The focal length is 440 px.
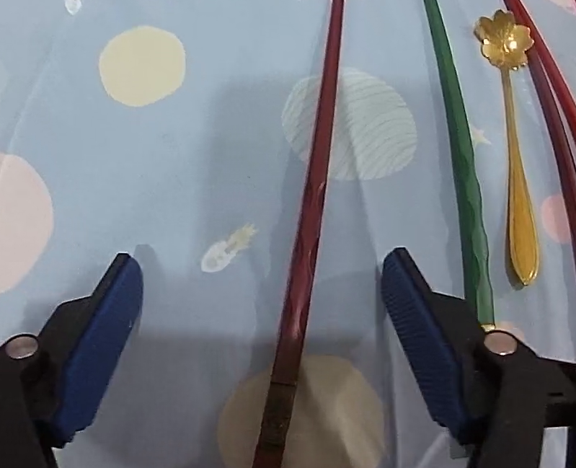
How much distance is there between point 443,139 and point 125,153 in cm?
11.3

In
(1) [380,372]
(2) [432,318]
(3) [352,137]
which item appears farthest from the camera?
(3) [352,137]

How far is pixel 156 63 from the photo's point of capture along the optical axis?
0.500 feet

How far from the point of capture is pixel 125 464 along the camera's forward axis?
0.108 m

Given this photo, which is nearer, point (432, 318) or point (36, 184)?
point (432, 318)

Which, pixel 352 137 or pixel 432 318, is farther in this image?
pixel 352 137

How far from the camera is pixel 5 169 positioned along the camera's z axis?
131 mm

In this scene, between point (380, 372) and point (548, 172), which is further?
point (548, 172)

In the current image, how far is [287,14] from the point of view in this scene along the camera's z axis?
16.6cm

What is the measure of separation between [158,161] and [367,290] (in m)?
0.078

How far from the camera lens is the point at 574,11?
18.4 cm

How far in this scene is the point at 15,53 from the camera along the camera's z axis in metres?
0.148

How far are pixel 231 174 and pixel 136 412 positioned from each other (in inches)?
3.16

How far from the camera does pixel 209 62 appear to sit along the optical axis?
6.10 inches

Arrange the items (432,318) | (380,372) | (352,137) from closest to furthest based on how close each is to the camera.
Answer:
(432,318) → (380,372) → (352,137)

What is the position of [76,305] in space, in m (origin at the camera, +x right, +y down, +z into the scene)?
(-0.047, 0.018, 0.091)

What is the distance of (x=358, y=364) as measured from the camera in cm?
12.5

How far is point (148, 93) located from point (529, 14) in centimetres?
18.5

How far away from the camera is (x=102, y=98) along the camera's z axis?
0.475 ft

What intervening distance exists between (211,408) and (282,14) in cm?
14.8

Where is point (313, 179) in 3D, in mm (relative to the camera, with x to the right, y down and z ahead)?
(8, -18, 143)

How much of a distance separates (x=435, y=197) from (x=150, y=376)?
0.346 ft

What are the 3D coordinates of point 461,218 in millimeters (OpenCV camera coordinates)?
(58, -3, 142)
